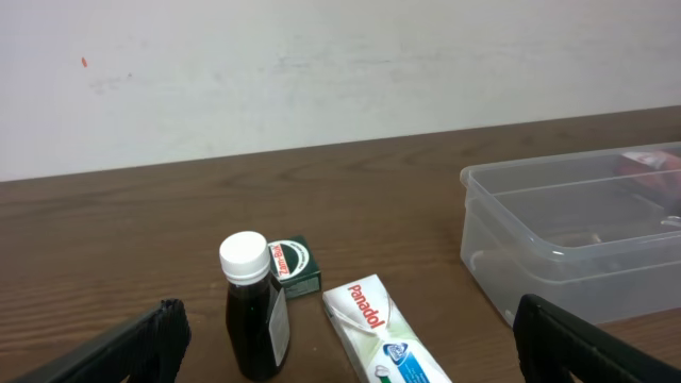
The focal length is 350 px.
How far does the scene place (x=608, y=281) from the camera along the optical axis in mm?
240

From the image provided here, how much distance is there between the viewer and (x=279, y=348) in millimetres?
249

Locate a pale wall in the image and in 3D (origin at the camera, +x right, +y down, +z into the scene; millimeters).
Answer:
[320, 75], at (-37, -193, 567)

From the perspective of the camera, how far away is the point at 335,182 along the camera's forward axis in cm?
51.1

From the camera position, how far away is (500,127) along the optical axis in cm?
69.4

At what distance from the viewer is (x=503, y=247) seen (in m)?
0.276

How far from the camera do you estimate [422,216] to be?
16.90 inches

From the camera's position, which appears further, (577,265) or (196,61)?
(196,61)

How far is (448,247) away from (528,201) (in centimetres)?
9.5

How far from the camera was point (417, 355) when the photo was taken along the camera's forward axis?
0.758 feet

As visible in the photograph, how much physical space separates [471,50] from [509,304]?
0.477 m

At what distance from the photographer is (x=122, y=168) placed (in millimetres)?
568

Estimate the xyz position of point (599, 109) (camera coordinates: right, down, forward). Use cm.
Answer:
(54.5, -17.8, 72.8)

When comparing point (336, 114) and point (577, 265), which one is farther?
point (336, 114)

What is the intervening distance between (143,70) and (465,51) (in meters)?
0.523

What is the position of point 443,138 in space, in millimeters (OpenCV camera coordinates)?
(186, -100, 646)

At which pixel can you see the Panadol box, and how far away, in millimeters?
(372,320), 258 millimeters

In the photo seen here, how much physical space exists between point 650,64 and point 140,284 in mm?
974

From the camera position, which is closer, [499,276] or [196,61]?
[499,276]
